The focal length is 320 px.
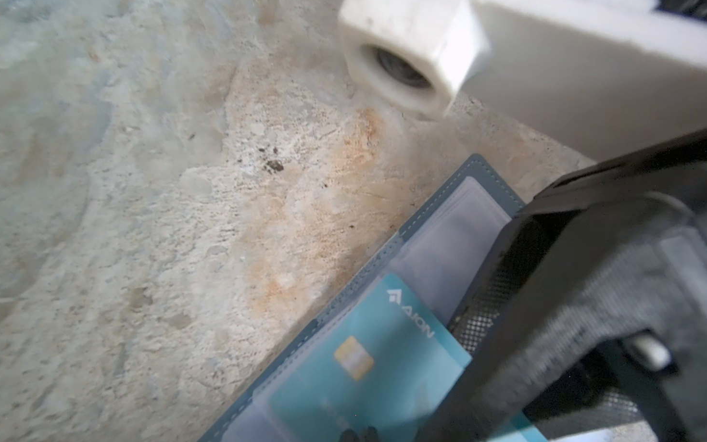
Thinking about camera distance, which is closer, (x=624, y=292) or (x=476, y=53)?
(x=624, y=292)

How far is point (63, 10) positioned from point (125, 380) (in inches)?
4.79

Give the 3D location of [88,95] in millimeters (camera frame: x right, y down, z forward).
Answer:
(-90, -39, 116)

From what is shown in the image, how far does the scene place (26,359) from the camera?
0.09 m

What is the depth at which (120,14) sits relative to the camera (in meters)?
0.13

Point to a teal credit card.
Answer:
[377,354]

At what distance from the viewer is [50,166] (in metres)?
0.10

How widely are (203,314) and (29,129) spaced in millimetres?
77

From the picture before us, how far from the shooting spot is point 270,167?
124 millimetres

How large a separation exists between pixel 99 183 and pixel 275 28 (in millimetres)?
89

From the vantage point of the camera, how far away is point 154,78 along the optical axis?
12.4 cm

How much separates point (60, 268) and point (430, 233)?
124mm

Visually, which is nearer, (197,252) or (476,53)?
(476,53)

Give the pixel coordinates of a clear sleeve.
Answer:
[257, 429]

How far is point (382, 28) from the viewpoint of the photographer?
76mm

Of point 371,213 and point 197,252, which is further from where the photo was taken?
point 371,213

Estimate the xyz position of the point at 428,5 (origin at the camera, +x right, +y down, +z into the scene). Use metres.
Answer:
(0.016, -0.042, 0.073)

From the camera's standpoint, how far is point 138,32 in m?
0.13

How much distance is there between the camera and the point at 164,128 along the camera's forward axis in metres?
0.12
